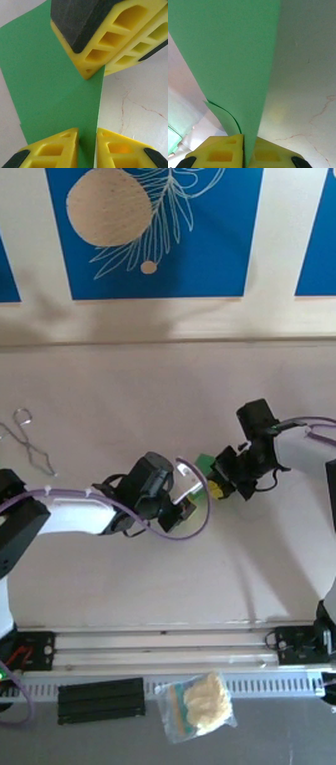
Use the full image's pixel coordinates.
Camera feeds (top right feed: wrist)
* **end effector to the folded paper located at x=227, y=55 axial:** 1.7 cm
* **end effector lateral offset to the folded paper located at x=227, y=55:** 1.0 cm to the left
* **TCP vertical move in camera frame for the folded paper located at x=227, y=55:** Up
